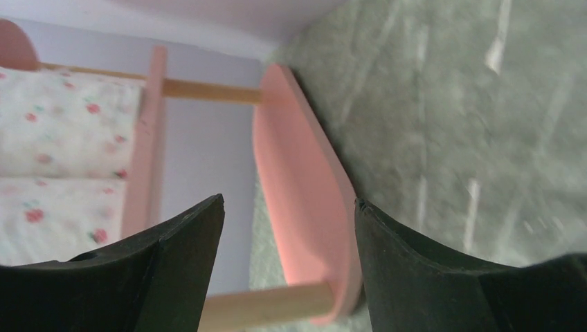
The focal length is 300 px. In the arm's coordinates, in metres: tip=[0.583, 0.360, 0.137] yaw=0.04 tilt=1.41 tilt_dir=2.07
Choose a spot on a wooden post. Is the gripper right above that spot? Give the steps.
Wooden post: at (257, 308)
Spot straight below the gripper: (456, 208)
Offset right in the picture ≈ -0.119 m
Offset up in the picture ≈ -0.077 m
Picture right, in the arm's axes = (cos(yaw), sin(yaw)) = (cos(0.04), sin(0.04)) = (0.999, 0.040)
Picture up, in the arm's axes = (-sin(yaw), cos(yaw)) = (-0.040, 0.999)
Move = offset right · picture right + offset up · picture up = -0.119 · (0.999, 0.040) + (-0.077) · (-0.040, 0.999) = (-0.116, -0.082) m
New position = tip + move = (0.583, 0.360) + (-0.116, -0.082) = (0.467, 0.278) m
Length of the move = √((-0.116)² + (-0.082)²) = 0.142 m
Lined up (within 0.02 m)? 0.142 ≥ 0.02, so no
